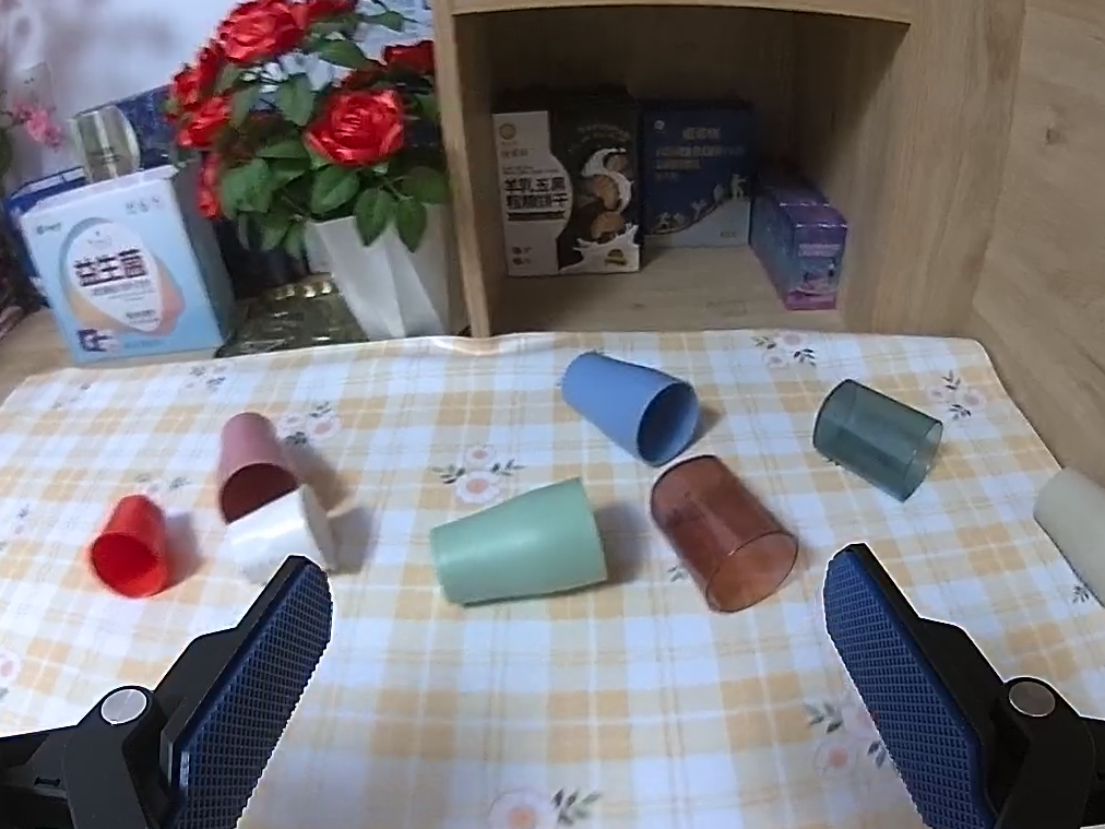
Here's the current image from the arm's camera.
**Question:** Once the picture is rotated 180 degrees, which would have the smaller top-origin y pixel value, the green cup at x=536, y=545 or the blue cup at x=639, y=406?
**Answer:** the green cup

**Question:** If the image is read out row by row starting from the top, is the blue cup at x=639, y=406 reached after the green cup at x=536, y=545?
**Answer:** no

